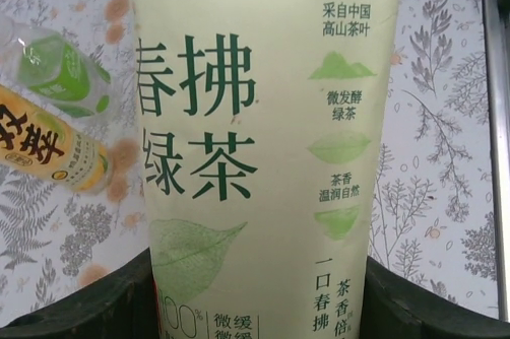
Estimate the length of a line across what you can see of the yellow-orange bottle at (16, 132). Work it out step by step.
True size ≈ 5.8 cm
Edge pixels: (5, 163), (29, 101)
Apparent size = √((29 − 5)² + (163 − 101)²) = 66 px
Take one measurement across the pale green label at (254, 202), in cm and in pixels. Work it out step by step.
True size ≈ 5.0 cm
Edge pixels: (146, 202), (372, 202)
Apparent size = 372 − 146 = 226 px
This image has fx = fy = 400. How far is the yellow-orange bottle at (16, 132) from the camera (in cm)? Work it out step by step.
Distance = focal length × true size / apparent size = 400 × 5.8 / 66 = 35.2 cm
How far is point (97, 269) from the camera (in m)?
0.43
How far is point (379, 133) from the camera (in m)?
0.09
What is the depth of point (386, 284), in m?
0.10
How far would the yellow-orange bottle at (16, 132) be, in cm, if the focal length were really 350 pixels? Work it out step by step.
Distance = focal length × true size / apparent size = 350 × 5.8 / 66 = 30.8 cm
